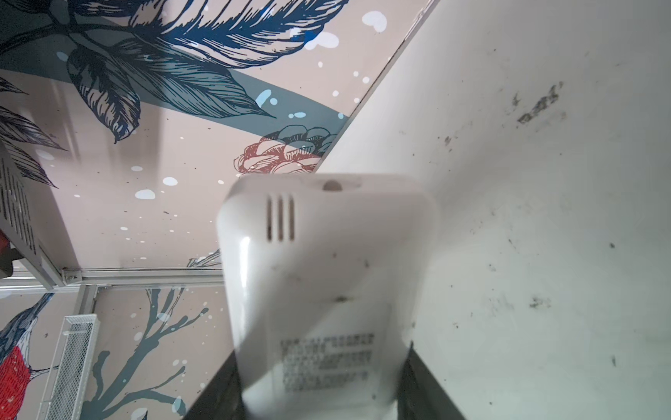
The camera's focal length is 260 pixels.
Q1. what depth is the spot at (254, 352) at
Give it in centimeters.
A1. About 6.9 centimeters.

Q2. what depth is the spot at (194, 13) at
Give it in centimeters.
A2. About 25.3 centimeters.

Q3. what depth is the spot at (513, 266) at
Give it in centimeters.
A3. About 17.4 centimeters.

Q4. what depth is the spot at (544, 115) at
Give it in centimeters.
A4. About 16.8 centimeters.

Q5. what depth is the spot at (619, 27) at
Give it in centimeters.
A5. About 14.4 centimeters.

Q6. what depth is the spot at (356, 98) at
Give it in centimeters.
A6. About 36.2 centimeters.

